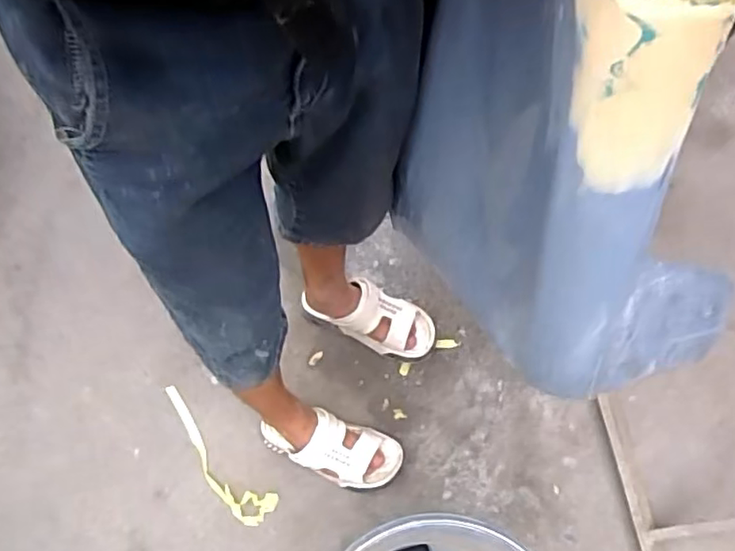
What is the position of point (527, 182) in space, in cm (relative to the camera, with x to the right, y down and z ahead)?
(12.2, -6.6, 49.2)

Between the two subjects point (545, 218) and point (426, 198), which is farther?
point (426, 198)

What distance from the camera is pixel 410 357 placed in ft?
3.644

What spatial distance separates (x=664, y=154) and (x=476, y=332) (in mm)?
764

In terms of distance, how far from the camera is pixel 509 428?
41.95 inches

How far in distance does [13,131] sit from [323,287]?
0.812 metres

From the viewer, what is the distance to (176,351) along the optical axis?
1154mm

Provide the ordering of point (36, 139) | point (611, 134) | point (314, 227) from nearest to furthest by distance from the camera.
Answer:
point (611, 134), point (314, 227), point (36, 139)

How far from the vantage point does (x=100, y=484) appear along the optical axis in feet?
3.405

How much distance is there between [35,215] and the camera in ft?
4.234

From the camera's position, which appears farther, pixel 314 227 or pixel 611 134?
pixel 314 227

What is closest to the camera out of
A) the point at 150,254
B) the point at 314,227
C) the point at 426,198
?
the point at 150,254

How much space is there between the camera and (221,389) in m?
1.121

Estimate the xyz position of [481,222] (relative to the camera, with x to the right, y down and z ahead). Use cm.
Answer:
(10.6, -4.4, 59.3)

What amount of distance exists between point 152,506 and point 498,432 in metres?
0.610

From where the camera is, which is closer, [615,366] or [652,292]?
[652,292]

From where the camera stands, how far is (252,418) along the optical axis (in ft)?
3.595

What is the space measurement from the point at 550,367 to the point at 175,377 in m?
0.765

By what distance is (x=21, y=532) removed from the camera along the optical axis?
101.4cm

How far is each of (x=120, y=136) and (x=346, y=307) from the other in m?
0.645

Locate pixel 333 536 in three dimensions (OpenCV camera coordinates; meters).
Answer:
(-0.056, 0.442, 0.998)

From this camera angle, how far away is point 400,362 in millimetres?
1114

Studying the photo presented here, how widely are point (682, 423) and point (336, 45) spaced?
92.4cm
